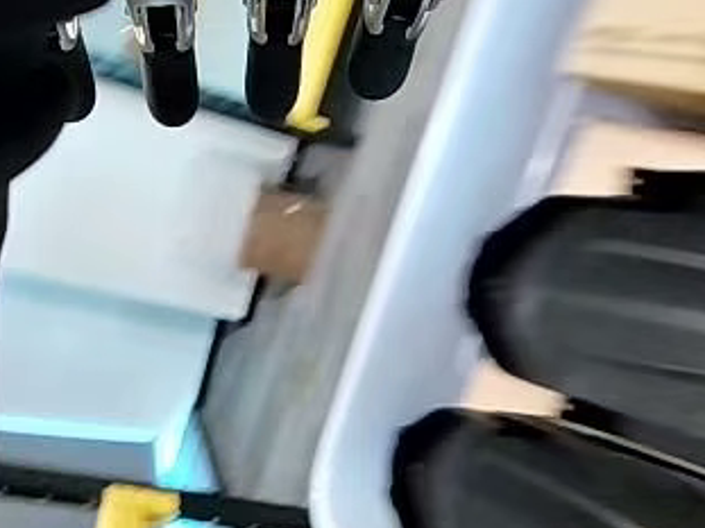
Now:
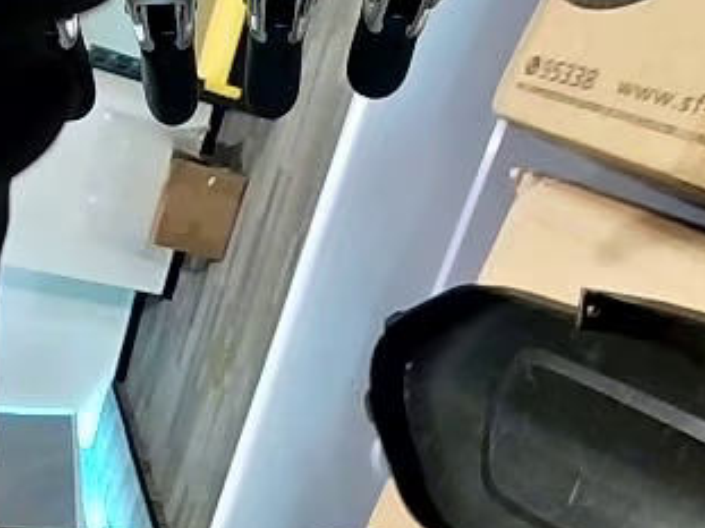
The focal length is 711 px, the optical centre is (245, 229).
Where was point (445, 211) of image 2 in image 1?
[526, 160]
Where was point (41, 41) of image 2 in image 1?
on the gripper
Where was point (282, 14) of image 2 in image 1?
on the gripper
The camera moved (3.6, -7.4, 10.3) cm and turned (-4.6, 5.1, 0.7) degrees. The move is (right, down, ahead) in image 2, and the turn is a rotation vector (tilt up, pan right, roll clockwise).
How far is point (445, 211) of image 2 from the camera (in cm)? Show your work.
Match in image 1: (526, 160)
Lens distortion: small
Without the rotation = (526, 160) rotated by (4.6, -5.1, -0.7) degrees = (457, 102)
Shift in y = 102 - 211 = -109 px
Pixels from centre = 102 - 229 = -127 px
Depth = (focal length * move down - pixels from centre * move ahead) / shift = (711 * (-7.4) - (-127) * 10.3) / (-109) = (-5261.4 - (-1308.1)) / (-109) = -3953.3 / (-109) = 36.3 cm
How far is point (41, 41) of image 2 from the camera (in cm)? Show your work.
Match in image 1: it moves with the camera, so can't triangulate
Estimated depth ≈ 6.1 cm
